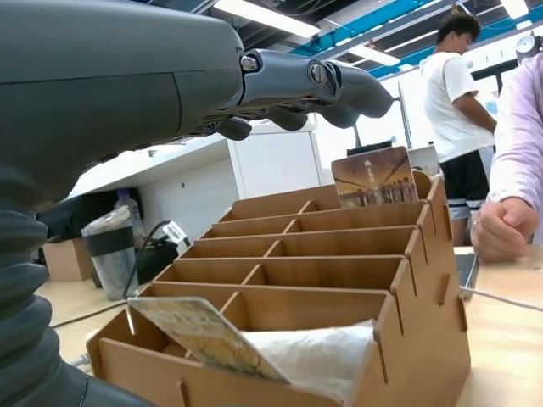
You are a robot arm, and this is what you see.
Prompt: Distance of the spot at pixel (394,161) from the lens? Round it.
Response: 23 centimetres

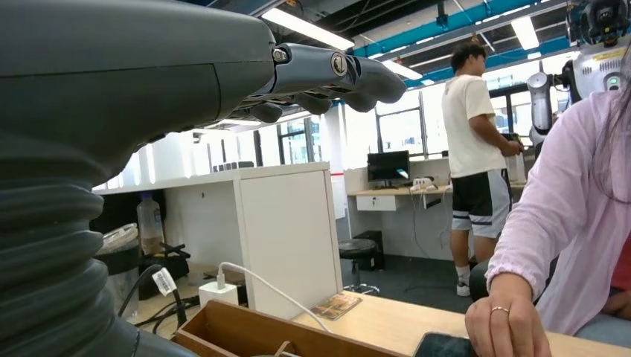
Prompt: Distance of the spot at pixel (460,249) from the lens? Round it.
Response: 204 centimetres

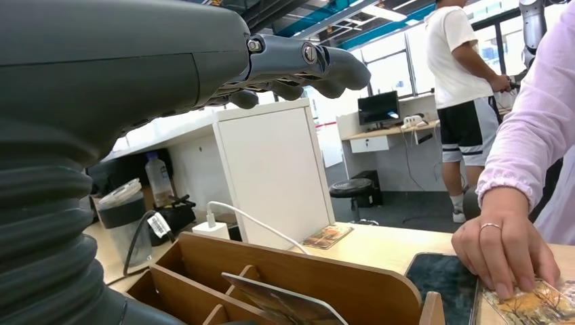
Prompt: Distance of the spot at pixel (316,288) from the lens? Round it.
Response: 15 centimetres

